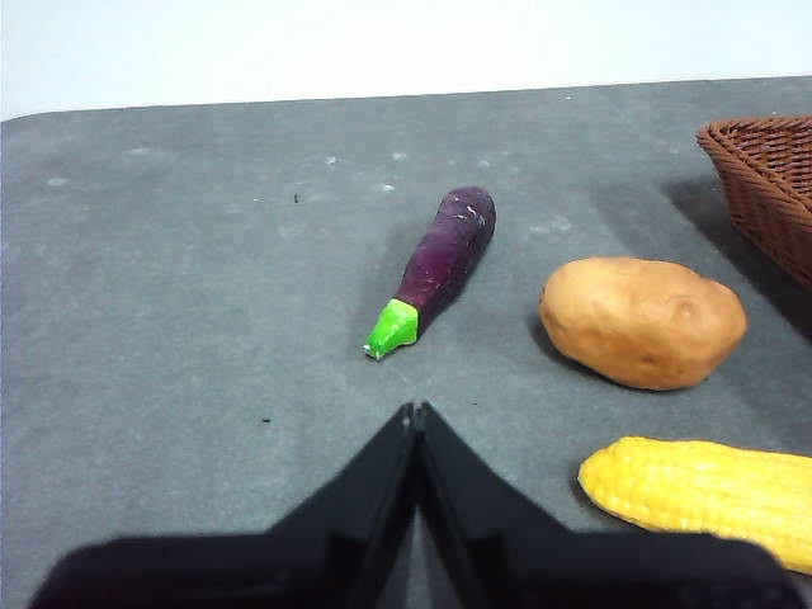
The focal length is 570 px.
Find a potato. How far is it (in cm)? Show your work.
Pixel: (650, 324)
Edge pixels: (610, 378), (668, 262)
Apparent span = √((668 − 610)² + (378 − 262)²) = 130 px
Real span ≈ 6.2 cm
Distance from the camera = focal length × real span ÷ apparent span = 570 × 6.2 ÷ 130 = 27.2 cm
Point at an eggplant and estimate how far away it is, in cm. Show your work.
Pixel: (449, 250)
Edge pixels: (407, 262), (460, 291)
Apparent span = √((460 − 407)² + (291 − 262)²) = 60 px
Real span ≈ 3.7 cm
Distance from the camera = focal length × real span ÷ apparent span = 570 × 3.7 ÷ 60 = 35.1 cm
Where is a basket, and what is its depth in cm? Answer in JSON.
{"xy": [742, 159], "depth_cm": 36.8}
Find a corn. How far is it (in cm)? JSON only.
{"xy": [661, 485], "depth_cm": 20.5}
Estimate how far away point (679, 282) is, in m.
0.27
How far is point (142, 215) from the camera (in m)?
0.45
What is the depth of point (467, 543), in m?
0.07
